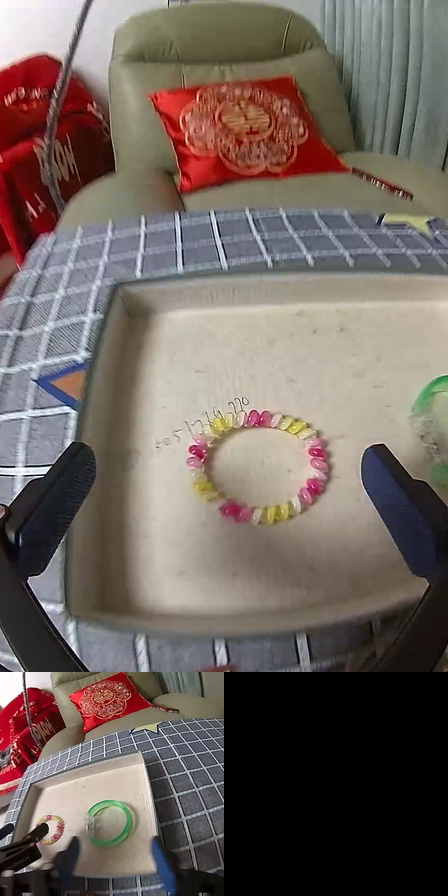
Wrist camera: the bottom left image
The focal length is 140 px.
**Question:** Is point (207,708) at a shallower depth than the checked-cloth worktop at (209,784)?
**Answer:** No.

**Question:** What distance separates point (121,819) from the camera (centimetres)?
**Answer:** Around 21.2 centimetres.

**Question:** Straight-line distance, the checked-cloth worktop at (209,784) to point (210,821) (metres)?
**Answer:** Around 0.069 metres.

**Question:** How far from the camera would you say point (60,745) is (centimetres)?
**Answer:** Around 64.2 centimetres.

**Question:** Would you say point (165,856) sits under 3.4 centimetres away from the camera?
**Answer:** No.

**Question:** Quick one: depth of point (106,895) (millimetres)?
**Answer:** Around 144 millimetres.

